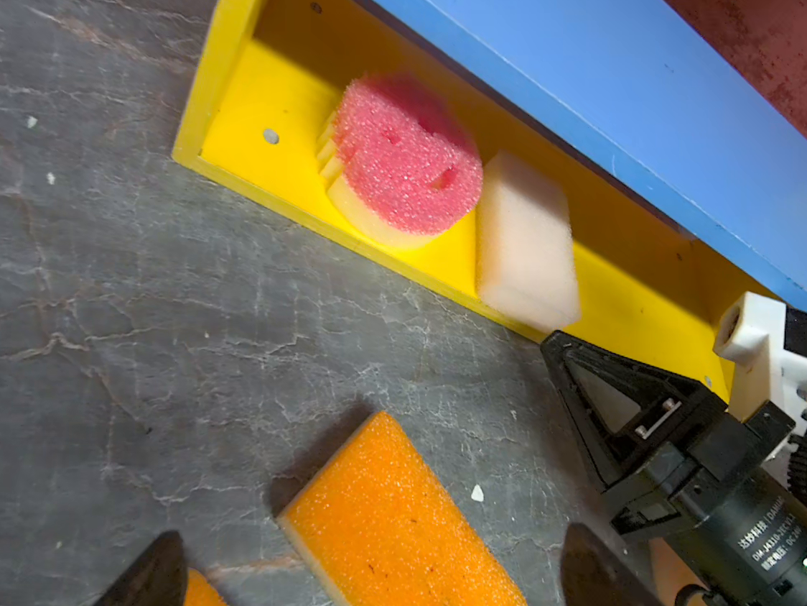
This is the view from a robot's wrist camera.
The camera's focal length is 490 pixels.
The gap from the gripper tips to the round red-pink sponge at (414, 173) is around 21.5 cm.
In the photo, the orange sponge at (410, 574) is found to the right of the gripper.
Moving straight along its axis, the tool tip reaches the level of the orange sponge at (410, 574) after 7.7 cm.
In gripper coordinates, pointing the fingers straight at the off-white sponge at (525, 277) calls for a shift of 10.0 cm to the right and 5.3 cm down.
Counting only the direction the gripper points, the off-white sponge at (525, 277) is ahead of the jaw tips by 21.7 cm.
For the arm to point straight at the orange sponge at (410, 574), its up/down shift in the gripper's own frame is 12.1 cm down.
